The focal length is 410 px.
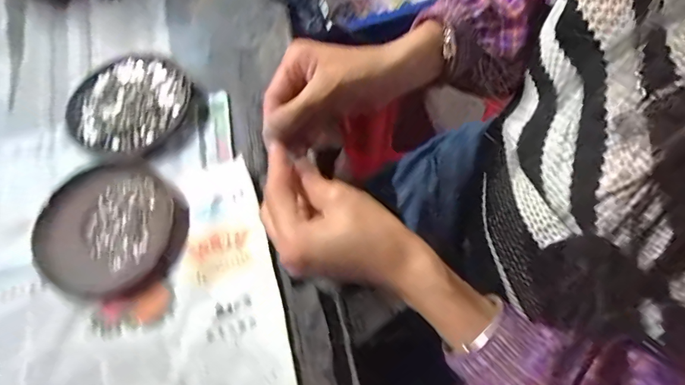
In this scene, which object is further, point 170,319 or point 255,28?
point 255,28

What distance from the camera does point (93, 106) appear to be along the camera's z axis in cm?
36.5

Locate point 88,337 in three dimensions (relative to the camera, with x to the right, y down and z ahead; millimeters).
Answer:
(-187, 107, 301)

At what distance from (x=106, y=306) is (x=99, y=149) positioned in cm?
13.5

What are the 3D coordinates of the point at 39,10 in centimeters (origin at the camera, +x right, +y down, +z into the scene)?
(-32.3, -19.4, 43.5)

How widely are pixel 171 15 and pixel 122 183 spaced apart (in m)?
0.191

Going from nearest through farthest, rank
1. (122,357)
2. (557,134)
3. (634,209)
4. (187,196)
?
(634,209) → (557,134) → (122,357) → (187,196)

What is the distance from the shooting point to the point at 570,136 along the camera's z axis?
0.255 metres

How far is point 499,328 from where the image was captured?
0.234 m

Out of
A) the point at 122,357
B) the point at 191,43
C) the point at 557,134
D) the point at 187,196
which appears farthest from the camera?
the point at 191,43

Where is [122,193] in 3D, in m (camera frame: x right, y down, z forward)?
(-0.184, 0.001, 0.340)

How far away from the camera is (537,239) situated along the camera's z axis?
1.032 feet

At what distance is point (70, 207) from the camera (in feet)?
1.105

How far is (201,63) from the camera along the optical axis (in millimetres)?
395

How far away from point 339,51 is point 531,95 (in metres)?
0.168

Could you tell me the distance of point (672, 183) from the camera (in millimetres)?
167

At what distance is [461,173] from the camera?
0.415 metres

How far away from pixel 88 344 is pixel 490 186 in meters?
0.342

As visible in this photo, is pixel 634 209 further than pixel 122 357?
No

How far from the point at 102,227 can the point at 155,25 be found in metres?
0.216

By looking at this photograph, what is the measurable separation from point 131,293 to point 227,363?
0.095 m

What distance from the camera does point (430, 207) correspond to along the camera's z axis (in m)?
0.419
